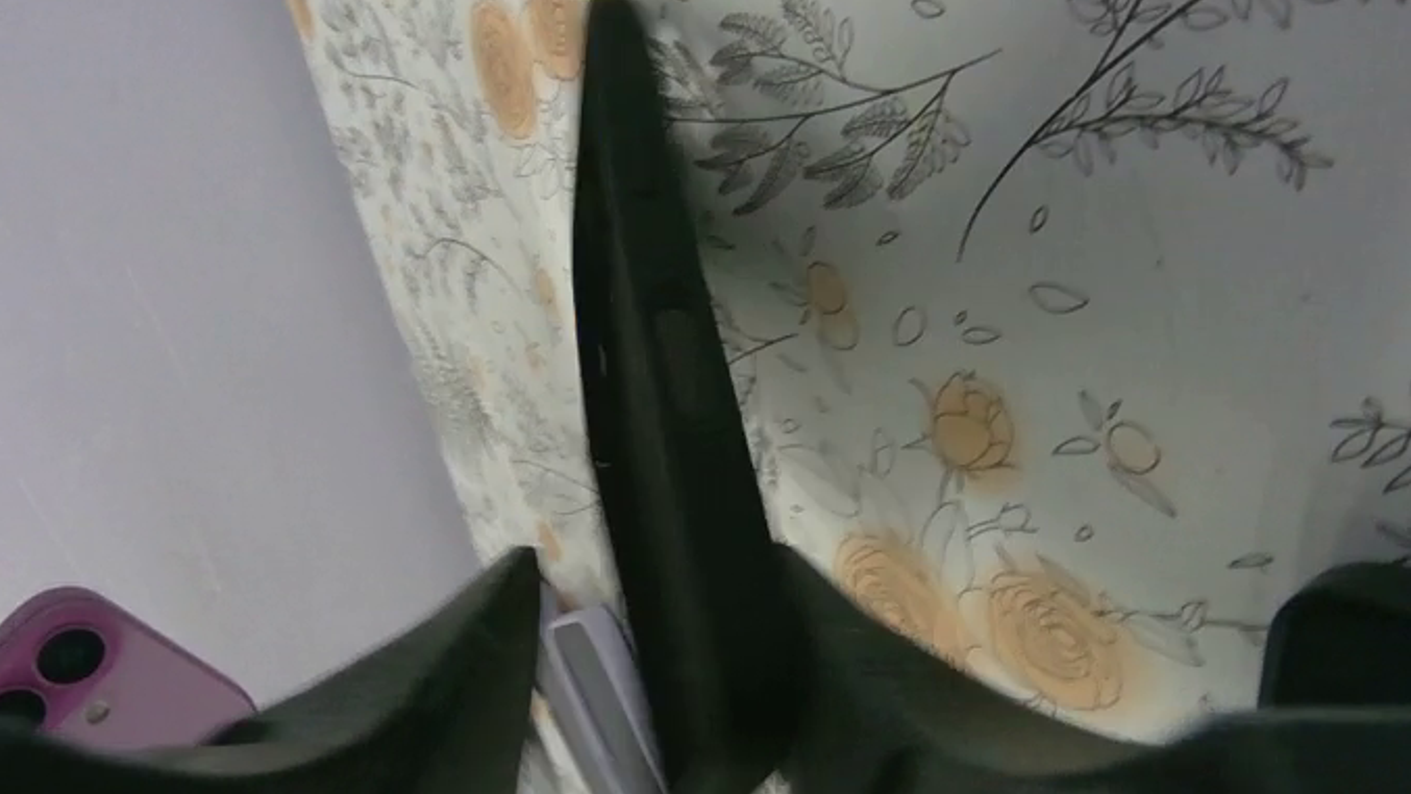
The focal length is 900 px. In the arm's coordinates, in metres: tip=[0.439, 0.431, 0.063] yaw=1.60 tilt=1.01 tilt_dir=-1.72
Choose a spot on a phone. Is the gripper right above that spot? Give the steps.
Phone: pixel (73, 674)
Where the gripper would land: (891, 450)
Offset right in the picture ~ -0.094 m
Offset up in the picture ~ -0.066 m
Picture right, in the arm's axes = (cos(yaw), sin(yaw)) = (cos(1.60), sin(1.60)) = (-0.029, 1.000)
Picture up, in the arm's axes = (-sin(yaw), cos(yaw)) = (-1.000, -0.029)
Move = offset right * picture right + offset up * picture up = -0.094 * (-0.029, 1.000) + (-0.066) * (-1.000, -0.029) = (0.069, -0.092) m
New position = tip + move = (0.439, 0.431) + (0.069, -0.092) = (0.508, 0.339) m
Length of the move = sqrt(0.069**2 + (-0.092)**2) = 0.115 m
Lined up (within 0.02 m)? 0.115 >= 0.02, so no
